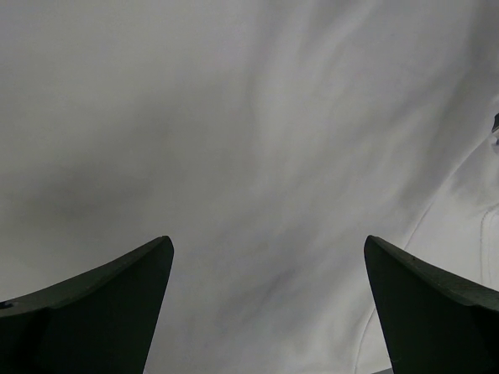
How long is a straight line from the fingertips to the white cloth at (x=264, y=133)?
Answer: around 68 mm
